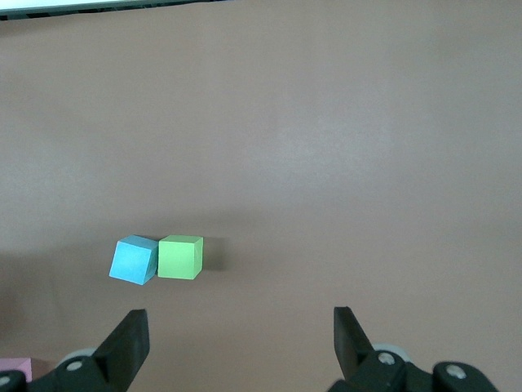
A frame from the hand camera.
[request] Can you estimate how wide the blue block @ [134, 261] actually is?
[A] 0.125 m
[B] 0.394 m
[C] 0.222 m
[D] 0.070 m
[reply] D
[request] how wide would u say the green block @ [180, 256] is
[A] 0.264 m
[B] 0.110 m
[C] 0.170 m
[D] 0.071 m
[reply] D
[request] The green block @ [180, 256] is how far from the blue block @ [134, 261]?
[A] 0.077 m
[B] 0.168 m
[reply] A
